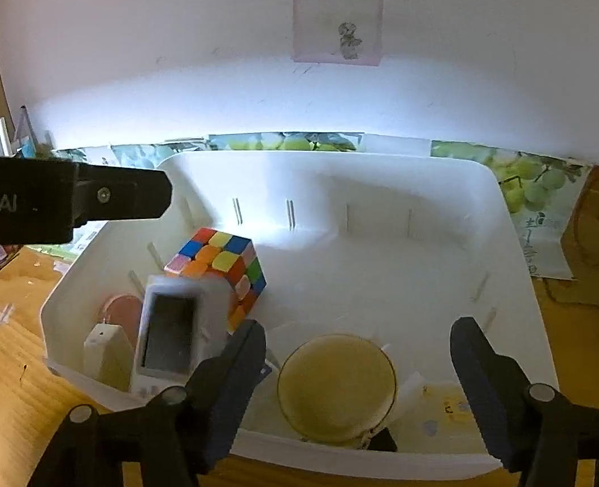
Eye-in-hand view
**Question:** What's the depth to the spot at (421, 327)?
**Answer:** About 10.1 inches.

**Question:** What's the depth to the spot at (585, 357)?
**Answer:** About 7.9 inches.

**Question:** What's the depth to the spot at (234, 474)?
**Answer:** About 7.4 inches.

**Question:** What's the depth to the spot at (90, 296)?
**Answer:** About 9.5 inches.

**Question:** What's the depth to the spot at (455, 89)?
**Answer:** About 9.5 inches.

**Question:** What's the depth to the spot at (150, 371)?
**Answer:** About 7.3 inches.

